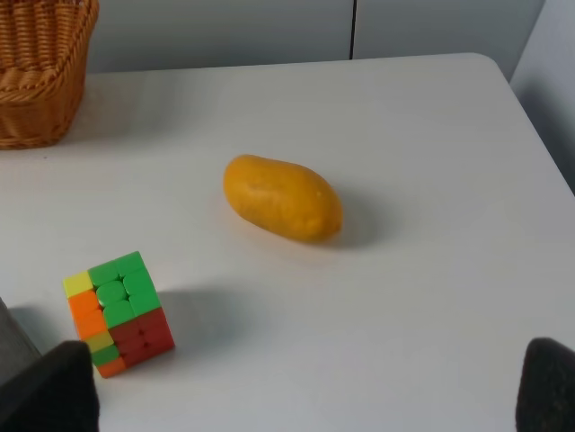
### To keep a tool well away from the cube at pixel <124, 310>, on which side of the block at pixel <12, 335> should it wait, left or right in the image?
left

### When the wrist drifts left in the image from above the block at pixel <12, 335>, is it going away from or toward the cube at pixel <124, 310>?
away from

